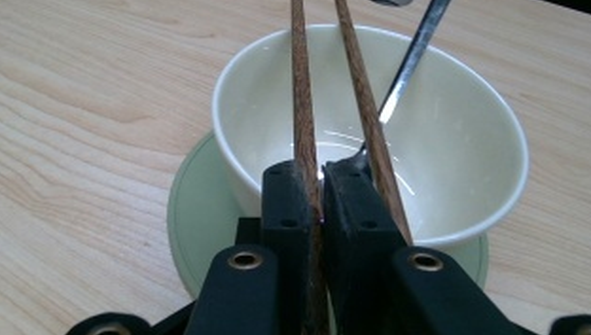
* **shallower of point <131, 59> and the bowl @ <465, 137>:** bowl @ <465, 137>
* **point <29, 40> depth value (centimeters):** 28
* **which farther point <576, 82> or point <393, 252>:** point <576, 82>
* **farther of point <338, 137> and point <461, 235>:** point <338, 137>
